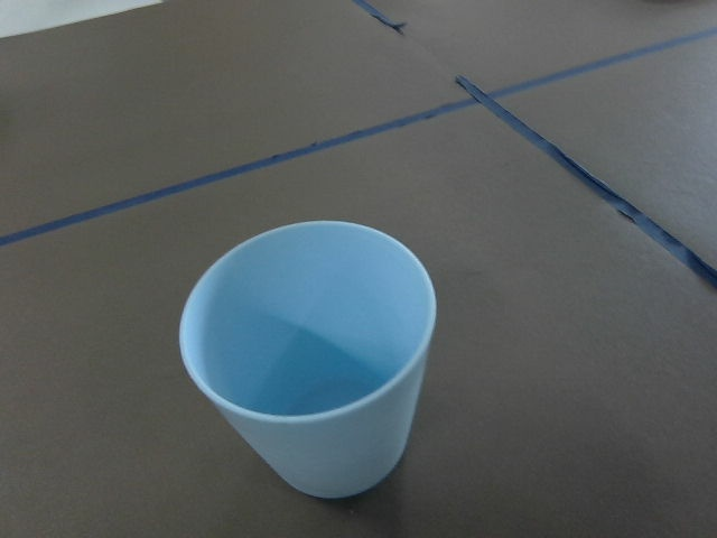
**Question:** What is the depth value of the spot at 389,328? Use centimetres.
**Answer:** 19.3 cm

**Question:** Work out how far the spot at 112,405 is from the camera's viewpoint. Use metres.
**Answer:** 0.235 m

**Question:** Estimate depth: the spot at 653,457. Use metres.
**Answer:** 0.195 m

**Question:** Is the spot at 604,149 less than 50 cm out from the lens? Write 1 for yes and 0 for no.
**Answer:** 1

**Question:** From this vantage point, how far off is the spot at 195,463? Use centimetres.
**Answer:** 21.1 cm

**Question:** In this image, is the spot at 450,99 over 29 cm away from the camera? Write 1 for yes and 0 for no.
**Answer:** 1

